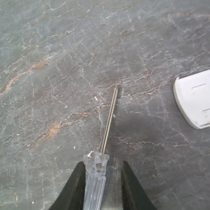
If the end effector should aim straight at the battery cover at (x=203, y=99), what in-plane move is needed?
right 9.8cm, then up 3.7cm
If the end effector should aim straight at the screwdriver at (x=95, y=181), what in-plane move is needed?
left 0.6cm, then down 3.3cm
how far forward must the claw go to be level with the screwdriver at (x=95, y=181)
1.2cm
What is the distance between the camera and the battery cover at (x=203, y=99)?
11.5cm
